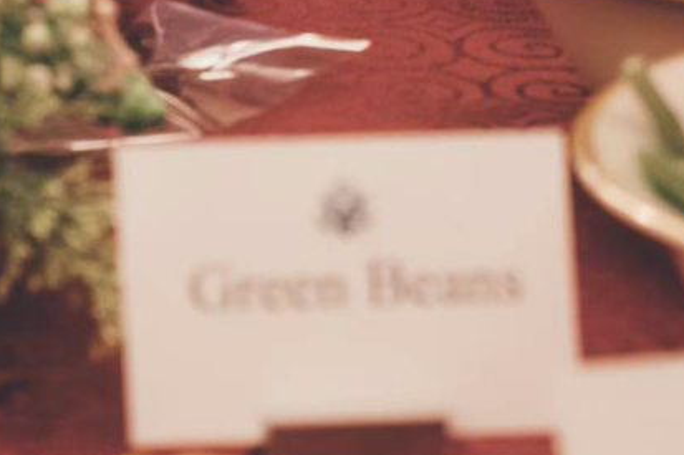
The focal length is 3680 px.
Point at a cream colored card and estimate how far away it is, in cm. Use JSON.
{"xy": [342, 282], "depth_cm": 88.4}
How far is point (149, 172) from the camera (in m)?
0.882
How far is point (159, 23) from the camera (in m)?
1.072
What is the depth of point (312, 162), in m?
0.884
